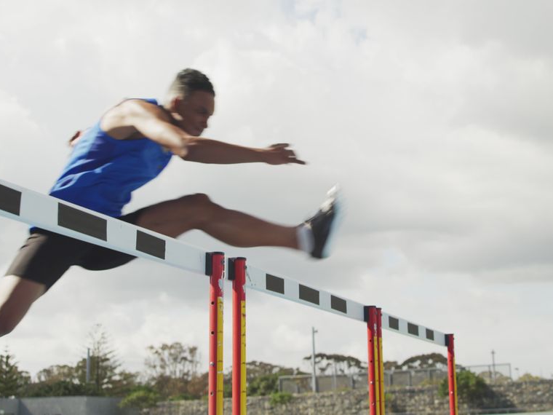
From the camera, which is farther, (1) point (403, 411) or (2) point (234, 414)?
(1) point (403, 411)

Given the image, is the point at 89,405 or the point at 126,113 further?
the point at 89,405

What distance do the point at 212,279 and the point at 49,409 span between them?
42549 mm

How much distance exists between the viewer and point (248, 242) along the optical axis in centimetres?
325

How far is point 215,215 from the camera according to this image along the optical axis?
10.6 feet

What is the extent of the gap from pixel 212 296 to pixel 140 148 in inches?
26.2

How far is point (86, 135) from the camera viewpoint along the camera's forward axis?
2.92m

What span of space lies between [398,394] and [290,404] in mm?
5745

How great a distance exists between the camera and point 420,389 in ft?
125

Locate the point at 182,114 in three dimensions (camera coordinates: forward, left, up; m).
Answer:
(2.94, 0.36, 0.36)

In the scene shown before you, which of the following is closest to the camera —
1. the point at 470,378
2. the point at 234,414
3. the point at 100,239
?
the point at 100,239

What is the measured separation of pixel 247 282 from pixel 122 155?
2.71ft

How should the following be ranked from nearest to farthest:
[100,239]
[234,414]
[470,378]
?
[100,239]
[234,414]
[470,378]

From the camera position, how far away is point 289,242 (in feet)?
10.6

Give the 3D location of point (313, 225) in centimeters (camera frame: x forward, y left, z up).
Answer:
(322, -16, -8)

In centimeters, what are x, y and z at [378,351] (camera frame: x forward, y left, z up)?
(459, -62, -88)

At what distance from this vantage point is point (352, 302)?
4.44 m

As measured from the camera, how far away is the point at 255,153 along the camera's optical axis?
257 centimetres

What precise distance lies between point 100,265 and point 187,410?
137 ft

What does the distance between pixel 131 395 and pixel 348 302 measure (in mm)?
41902

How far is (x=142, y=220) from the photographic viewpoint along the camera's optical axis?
3.10 metres

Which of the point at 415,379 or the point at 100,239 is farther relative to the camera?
the point at 415,379

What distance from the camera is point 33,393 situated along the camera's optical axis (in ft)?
152
